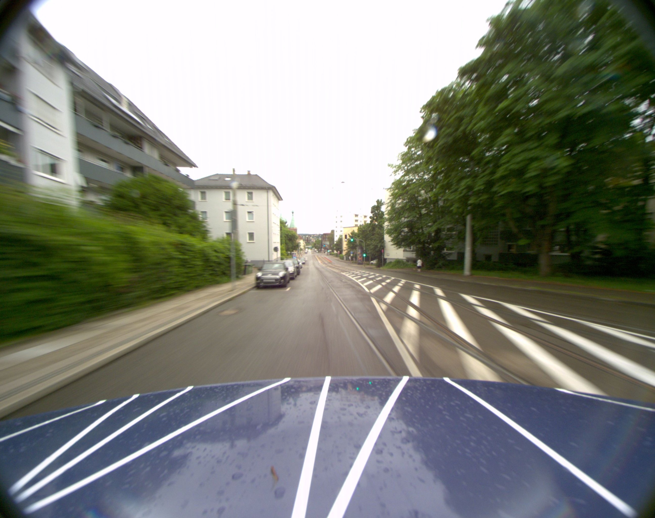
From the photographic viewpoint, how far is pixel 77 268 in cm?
502

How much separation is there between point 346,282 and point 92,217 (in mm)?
12868

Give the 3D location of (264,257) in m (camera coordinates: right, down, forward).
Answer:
(-10.48, -0.70, 37.23)

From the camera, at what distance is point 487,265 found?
76.9ft

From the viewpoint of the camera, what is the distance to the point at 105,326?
5510 millimetres

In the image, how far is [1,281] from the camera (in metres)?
3.93

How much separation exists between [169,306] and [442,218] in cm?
2461

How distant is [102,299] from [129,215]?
10.1m

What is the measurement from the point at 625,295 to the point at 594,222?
365 centimetres

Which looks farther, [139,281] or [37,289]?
[139,281]

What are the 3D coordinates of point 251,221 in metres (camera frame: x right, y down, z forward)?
(-12.22, -6.28, 36.57)

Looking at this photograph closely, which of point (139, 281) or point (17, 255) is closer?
point (17, 255)

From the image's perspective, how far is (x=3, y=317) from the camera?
3.92 metres

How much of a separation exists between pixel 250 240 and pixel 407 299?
3264 cm

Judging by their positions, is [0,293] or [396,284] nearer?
[0,293]

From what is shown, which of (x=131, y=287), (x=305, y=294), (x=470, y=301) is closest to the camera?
(x=131, y=287)

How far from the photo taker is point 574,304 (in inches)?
340

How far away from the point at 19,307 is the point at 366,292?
10.3m

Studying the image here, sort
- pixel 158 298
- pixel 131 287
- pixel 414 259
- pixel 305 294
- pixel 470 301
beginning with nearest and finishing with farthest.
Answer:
1. pixel 131 287
2. pixel 158 298
3. pixel 470 301
4. pixel 305 294
5. pixel 414 259

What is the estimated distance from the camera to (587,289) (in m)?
11.3

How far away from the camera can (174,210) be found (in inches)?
582

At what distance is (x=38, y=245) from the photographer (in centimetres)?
436

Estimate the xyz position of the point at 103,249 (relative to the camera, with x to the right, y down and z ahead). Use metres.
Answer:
(-5.53, -0.30, 5.65)
